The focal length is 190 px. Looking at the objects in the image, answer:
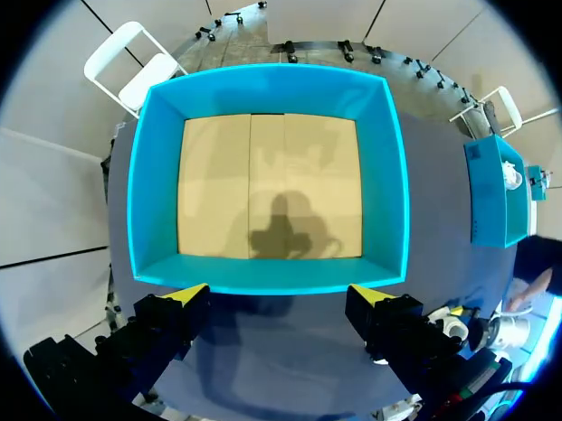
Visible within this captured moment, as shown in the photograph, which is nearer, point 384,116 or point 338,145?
point 384,116

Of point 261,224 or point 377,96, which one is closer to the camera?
point 377,96

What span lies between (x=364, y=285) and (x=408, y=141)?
1.163 feet

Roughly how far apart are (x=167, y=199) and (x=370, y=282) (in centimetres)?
34.7

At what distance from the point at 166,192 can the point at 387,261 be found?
15.02 inches

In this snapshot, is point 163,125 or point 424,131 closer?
point 163,125

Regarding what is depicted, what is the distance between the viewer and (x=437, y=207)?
352mm

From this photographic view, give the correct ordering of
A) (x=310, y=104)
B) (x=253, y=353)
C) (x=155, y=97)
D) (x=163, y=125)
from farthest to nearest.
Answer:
(x=253, y=353)
(x=310, y=104)
(x=163, y=125)
(x=155, y=97)

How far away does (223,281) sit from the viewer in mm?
220

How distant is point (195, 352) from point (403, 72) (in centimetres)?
231.9

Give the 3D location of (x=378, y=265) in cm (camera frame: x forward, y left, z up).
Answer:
(27.2, -15.8, -8.8)

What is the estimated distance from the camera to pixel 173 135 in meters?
0.303

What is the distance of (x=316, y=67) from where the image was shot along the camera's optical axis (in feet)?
0.689

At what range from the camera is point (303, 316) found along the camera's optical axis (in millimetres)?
340

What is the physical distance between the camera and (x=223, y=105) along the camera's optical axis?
0.305 m

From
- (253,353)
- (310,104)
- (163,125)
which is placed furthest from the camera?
(253,353)

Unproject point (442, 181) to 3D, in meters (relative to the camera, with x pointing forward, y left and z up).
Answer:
(0.354, -0.412, 0.078)

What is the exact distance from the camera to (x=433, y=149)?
1.167 feet

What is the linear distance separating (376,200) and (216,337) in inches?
16.63

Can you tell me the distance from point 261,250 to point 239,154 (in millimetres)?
182

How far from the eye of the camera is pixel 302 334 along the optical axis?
0.339 meters

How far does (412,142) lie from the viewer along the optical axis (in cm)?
35.4

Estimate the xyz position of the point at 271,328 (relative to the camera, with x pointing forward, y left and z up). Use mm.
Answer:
(338, 20, -241)
